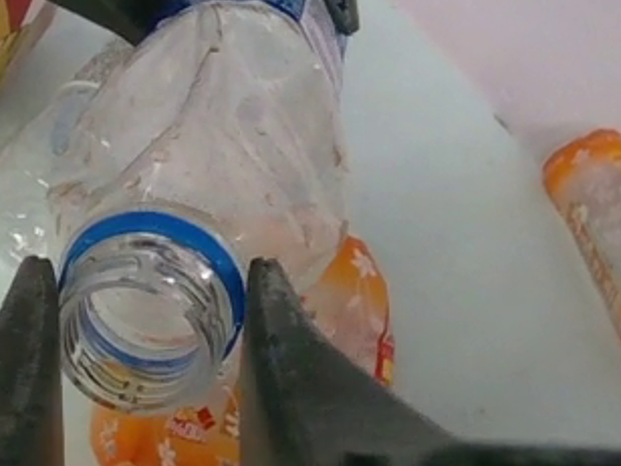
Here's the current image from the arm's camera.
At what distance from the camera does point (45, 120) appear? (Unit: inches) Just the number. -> 14.7
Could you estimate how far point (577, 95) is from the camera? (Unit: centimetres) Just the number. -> 70.1
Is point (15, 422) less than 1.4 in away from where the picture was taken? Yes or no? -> No
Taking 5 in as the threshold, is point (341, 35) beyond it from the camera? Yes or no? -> Yes
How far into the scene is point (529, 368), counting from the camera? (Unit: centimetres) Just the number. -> 54.3
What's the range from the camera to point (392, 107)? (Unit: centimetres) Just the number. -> 64.9
